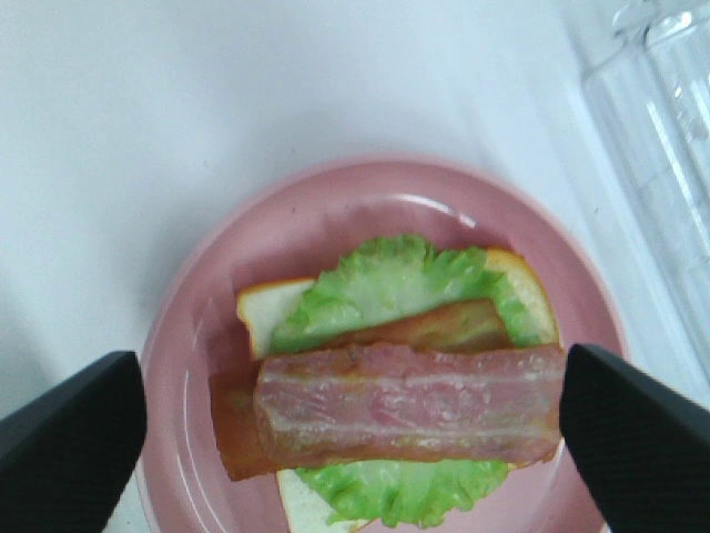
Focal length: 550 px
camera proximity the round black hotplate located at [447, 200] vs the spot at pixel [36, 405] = Not visible
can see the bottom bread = Yes
